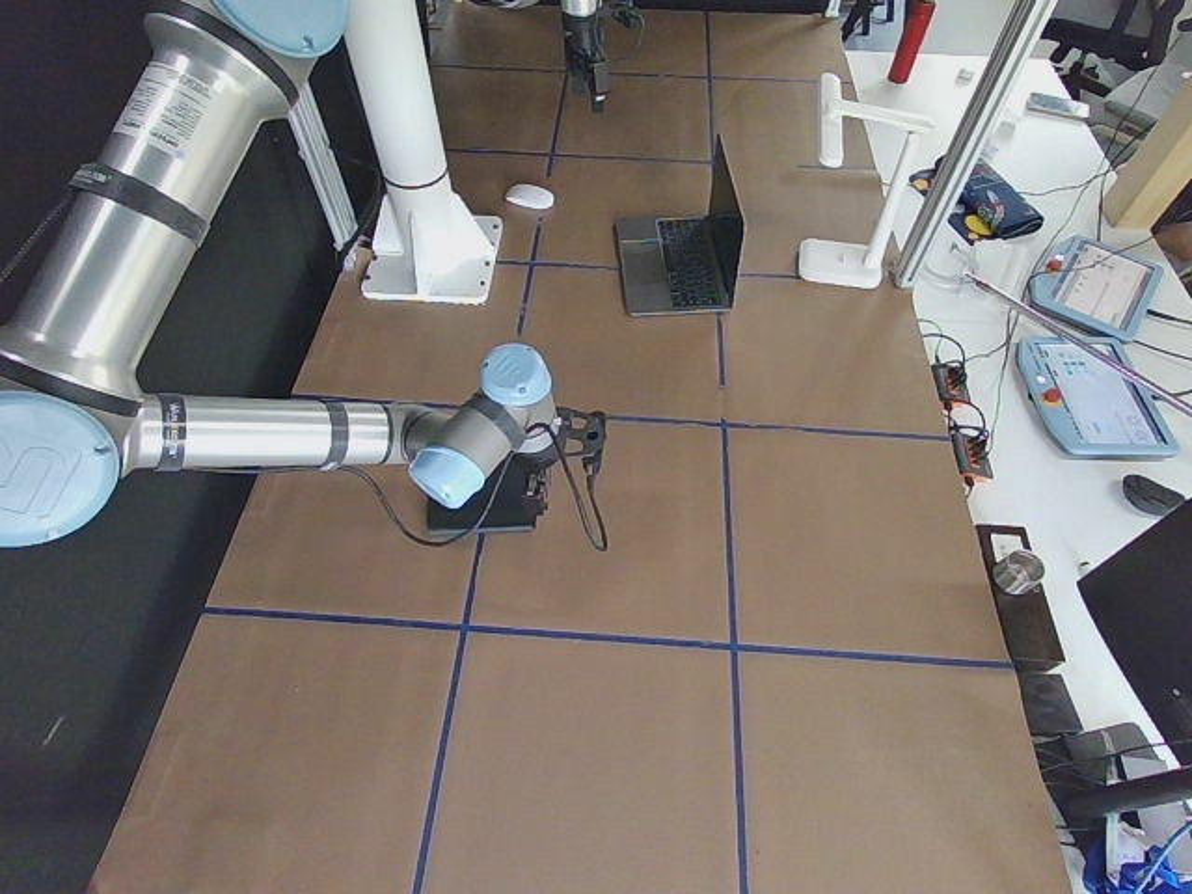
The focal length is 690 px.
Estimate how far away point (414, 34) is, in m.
1.081
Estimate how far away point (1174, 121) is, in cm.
154.4
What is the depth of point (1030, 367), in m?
1.414
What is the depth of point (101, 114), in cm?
84.3
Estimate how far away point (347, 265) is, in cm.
147.1
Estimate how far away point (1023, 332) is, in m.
1.505
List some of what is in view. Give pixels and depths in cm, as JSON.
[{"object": "white computer mouse", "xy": [518, 194], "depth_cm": 159.0}, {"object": "metal cup", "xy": [1015, 572], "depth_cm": 108.2}, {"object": "silver stick stand", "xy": [1092, 347], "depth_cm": 143.0}, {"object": "aluminium frame post", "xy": [1021, 30], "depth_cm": 102.2}, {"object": "black desk mouse", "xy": [1157, 500], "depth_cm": 124.8}, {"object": "orange black adapter box", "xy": [952, 382], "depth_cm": 137.9}]
